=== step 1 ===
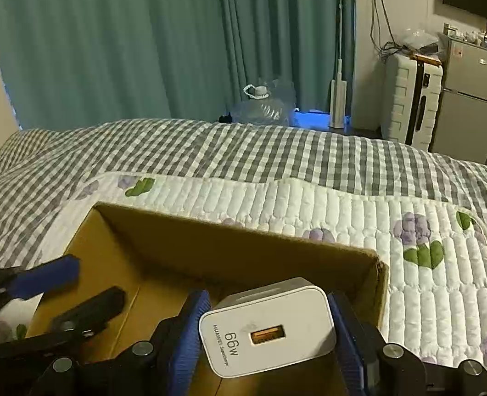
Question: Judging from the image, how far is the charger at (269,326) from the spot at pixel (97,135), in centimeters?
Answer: 54 centimetres

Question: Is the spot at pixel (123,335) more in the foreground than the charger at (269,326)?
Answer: No

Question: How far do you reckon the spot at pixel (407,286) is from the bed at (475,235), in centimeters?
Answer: 11 centimetres

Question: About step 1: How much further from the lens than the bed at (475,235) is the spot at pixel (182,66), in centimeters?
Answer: 127 centimetres

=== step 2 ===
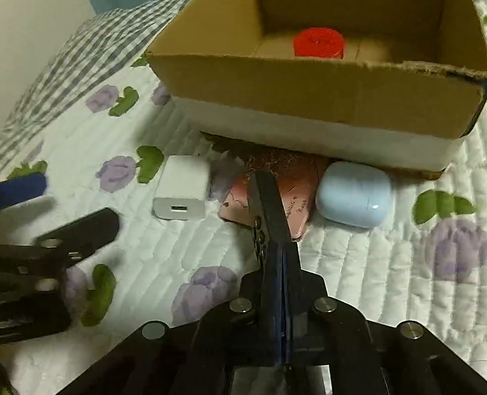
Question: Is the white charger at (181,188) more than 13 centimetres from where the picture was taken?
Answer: Yes

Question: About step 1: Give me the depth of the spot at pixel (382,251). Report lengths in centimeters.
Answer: 25 centimetres

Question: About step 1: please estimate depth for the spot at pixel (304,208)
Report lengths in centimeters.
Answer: 30 centimetres

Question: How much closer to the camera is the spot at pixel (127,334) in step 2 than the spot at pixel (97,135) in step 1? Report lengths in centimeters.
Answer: 34 centimetres

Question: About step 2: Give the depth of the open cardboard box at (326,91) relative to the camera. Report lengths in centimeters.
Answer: 13 centimetres

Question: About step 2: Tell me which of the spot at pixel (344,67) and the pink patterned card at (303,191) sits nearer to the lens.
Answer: The spot at pixel (344,67)

